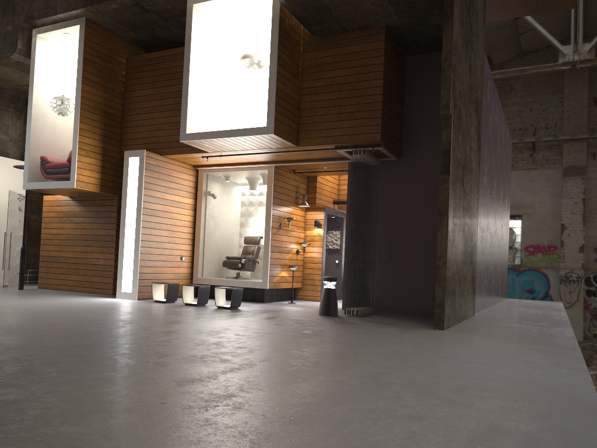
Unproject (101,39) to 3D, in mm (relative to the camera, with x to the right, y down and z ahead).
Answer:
(-4197, -4473, 10981)

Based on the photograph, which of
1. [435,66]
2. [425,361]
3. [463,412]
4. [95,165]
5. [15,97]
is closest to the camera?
[463,412]

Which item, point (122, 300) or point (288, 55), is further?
point (122, 300)

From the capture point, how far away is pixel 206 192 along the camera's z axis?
12166 mm

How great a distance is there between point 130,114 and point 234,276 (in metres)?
4.64

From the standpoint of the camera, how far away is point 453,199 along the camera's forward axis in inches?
318

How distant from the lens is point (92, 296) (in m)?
11.1

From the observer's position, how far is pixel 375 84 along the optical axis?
8.96 meters

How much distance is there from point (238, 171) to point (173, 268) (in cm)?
262

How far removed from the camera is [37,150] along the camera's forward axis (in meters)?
11.3

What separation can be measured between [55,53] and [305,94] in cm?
618

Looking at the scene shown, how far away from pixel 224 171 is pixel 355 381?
8.60 metres

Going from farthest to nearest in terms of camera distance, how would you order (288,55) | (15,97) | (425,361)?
(15,97) → (288,55) → (425,361)

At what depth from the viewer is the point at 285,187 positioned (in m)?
11.8

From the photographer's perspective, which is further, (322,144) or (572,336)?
(322,144)

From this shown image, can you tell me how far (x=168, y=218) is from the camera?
11331mm

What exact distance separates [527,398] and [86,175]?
9657mm

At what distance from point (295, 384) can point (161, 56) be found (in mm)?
9516

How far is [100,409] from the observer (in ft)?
9.61

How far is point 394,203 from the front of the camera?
1016 centimetres

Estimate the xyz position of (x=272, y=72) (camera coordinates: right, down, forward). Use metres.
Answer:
(-0.44, -3.02, 8.81)

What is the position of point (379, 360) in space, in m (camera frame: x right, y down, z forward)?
(0.77, 1.05, 4.92)

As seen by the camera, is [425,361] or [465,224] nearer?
[425,361]
